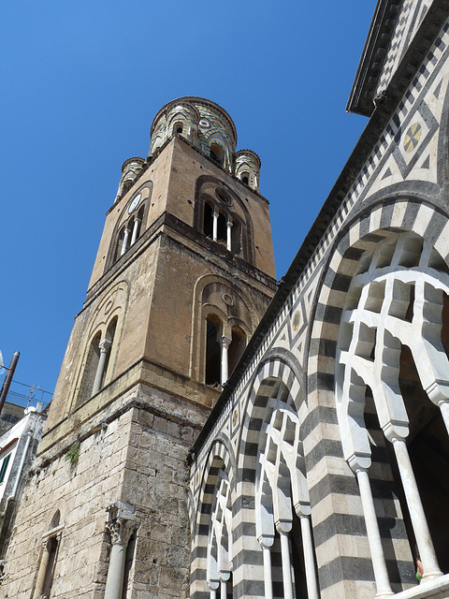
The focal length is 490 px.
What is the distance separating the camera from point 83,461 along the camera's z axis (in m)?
10.3

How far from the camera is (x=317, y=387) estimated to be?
5457 mm

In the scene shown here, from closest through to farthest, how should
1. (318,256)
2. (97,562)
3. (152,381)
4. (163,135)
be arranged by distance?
(318,256) < (97,562) < (152,381) < (163,135)

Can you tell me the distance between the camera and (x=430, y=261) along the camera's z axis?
4.25 meters

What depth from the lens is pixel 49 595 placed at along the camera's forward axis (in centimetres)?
909

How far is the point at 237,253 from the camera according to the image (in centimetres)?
1628

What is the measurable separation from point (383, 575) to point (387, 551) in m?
0.48

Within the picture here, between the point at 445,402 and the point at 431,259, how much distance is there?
1.24m

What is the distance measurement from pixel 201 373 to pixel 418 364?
798cm

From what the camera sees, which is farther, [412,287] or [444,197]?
[412,287]

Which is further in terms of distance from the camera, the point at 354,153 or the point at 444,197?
the point at 354,153

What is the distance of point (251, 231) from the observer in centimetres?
1730

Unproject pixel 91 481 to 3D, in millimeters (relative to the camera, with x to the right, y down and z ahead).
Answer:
(-2583, 3526, 9547)

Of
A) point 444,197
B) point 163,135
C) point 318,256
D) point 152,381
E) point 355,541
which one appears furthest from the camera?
point 163,135

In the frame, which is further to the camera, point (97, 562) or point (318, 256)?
point (97, 562)

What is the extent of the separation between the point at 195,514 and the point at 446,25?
8127mm

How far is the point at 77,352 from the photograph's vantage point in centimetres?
1452

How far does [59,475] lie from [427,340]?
31.2 feet

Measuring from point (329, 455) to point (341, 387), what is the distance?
768mm

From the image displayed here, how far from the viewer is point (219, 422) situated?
8.74 meters

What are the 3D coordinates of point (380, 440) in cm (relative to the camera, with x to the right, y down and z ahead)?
(166, 150, 526)

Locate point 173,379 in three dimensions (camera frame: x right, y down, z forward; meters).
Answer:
(-1.12, 1.76, 10.84)

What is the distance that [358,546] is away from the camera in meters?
4.54
